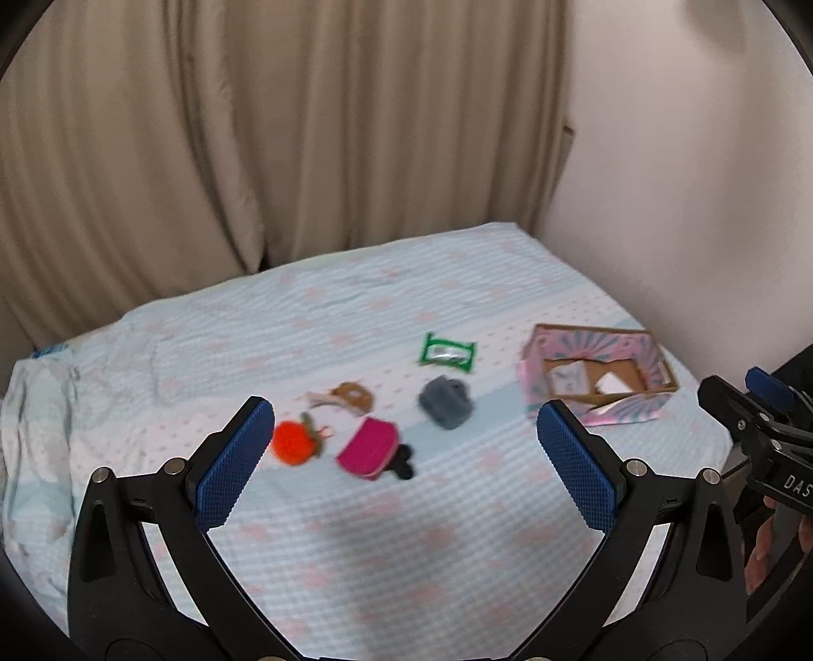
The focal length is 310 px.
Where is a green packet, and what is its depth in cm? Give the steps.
Pixel: (447, 352)
Endpoints: (422, 347), (474, 359)
Apparent size = √((474 - 422)² + (359 - 347)²) = 53 px
Actual size ≈ 10.4 cm
Distance = focal length × actual size / apparent size = 310 × 10.4 / 53 = 60.8 cm
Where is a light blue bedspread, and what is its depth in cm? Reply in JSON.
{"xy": [407, 534], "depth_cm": 36.3}
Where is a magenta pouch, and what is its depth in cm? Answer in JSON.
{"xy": [369, 448], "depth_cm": 42.5}
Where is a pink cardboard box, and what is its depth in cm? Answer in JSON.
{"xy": [600, 379], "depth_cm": 55.7}
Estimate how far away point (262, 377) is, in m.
0.559
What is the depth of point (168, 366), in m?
0.543
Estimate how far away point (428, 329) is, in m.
0.674
